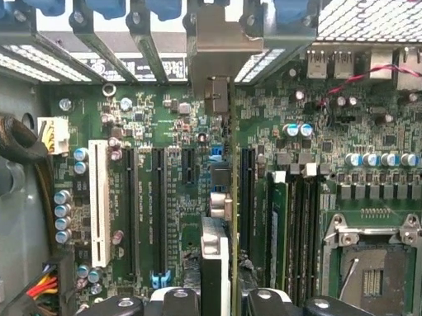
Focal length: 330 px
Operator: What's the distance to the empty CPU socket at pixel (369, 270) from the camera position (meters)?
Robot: approximately 0.240 meters
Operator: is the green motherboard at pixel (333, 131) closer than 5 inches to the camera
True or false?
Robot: false
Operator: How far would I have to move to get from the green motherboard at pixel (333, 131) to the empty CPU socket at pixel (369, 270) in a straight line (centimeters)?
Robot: approximately 10.7 centimeters
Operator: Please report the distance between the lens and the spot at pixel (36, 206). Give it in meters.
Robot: approximately 0.213 meters
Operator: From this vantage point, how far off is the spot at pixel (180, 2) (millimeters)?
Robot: approximately 109 millimeters
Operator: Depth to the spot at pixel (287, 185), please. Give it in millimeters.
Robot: approximately 202 millimeters
